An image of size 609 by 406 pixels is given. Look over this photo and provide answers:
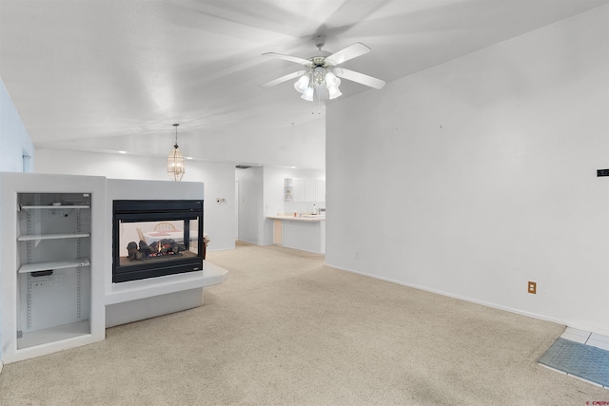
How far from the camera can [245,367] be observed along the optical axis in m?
2.32

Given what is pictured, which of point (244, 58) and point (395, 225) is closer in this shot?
point (244, 58)

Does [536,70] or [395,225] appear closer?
[536,70]

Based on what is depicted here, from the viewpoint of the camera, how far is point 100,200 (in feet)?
9.04

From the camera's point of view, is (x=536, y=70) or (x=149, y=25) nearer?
(x=149, y=25)

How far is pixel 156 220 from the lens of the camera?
327 cm

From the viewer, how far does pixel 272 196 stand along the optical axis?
9039 mm

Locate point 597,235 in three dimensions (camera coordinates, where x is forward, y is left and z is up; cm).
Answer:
(297, -281, -31)

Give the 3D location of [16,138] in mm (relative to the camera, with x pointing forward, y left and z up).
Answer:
(3564, 3320, 746)

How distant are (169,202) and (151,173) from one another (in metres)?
4.35

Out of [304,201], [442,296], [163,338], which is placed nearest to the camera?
[163,338]

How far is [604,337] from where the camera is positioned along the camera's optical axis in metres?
2.87

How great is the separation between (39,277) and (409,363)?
10.6ft

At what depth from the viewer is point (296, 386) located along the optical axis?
2088mm

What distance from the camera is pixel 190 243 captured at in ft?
11.6

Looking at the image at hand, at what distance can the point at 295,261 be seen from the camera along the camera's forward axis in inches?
250

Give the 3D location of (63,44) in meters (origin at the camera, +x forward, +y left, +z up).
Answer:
(2.35, 1.83, 1.21)

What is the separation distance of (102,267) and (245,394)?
5.71 ft

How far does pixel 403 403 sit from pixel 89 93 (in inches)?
166

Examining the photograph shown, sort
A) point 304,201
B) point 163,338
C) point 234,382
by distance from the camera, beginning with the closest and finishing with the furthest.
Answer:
point 234,382, point 163,338, point 304,201

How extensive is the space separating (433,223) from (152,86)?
13.1 ft

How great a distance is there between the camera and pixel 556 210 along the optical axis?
3207mm

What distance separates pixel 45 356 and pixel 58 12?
8.40 ft
